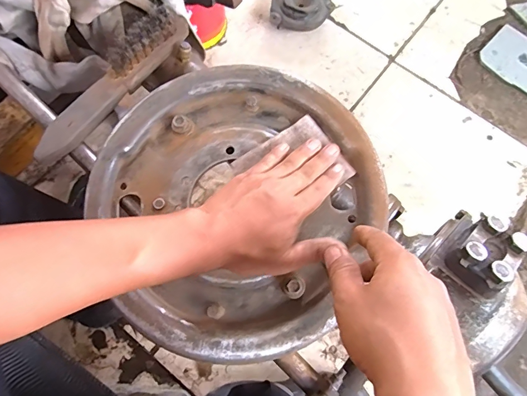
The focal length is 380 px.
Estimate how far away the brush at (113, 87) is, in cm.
44.0
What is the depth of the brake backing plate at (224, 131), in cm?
39.0
